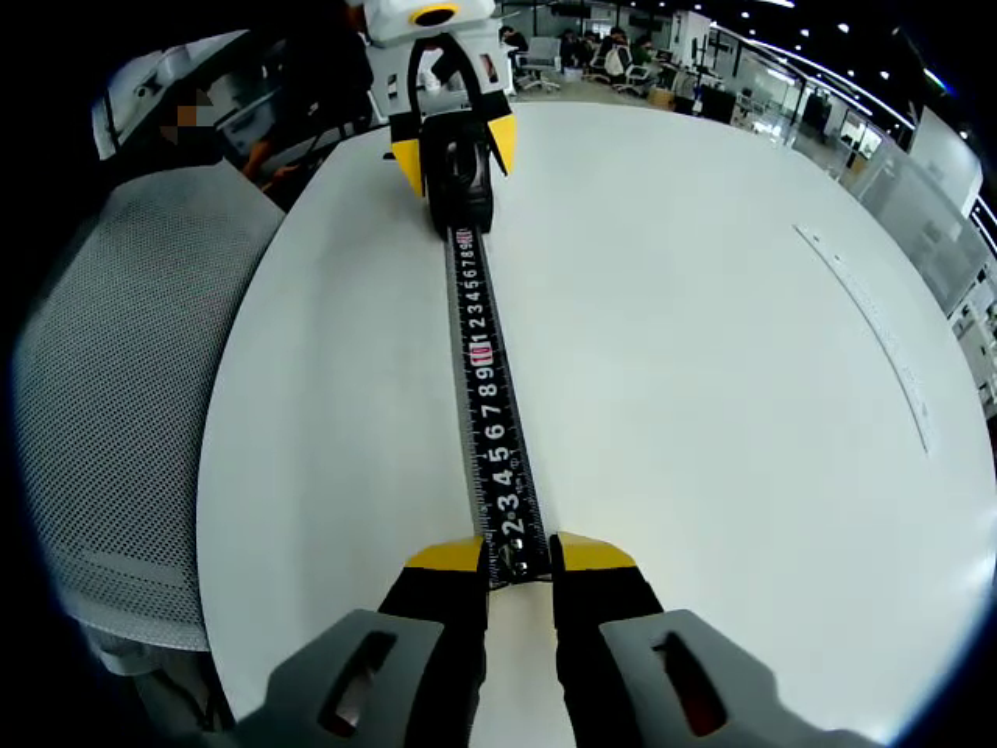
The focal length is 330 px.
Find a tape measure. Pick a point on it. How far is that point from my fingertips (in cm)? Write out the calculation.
Where the fingertips would meet: at (519, 534), depth ≈ 12.5 cm
Tape measure: at (510, 525), depth ≈ 11.4 cm
Ahead = object depth - fingertip depth = 11.4 - 12.5 = -1.1 cm
Right of the fingertips ≈ -0.4 cm
Down from the fingertips ≈ -0.9 cm
Distance = sqrt(ahead^2 + right^2 + down^2) = sqrt((-1.1)^2 + (-0.4)^2 + (-0.9)^2) = 1.5 cm
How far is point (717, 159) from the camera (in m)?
0.328
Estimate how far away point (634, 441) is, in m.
0.145
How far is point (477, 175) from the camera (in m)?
0.184
